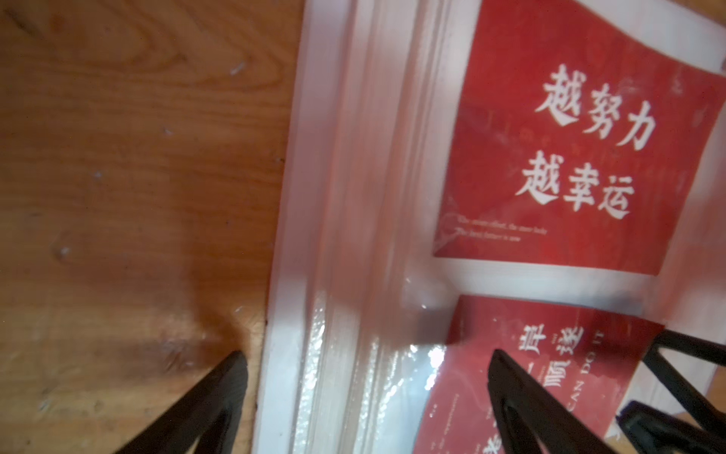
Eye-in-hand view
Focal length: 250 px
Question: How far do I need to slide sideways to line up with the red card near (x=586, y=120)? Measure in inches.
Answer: 3.6 right

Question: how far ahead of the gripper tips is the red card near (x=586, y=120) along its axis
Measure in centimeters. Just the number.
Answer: 5.0

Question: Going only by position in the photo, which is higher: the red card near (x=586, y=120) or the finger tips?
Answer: the red card near (x=586, y=120)

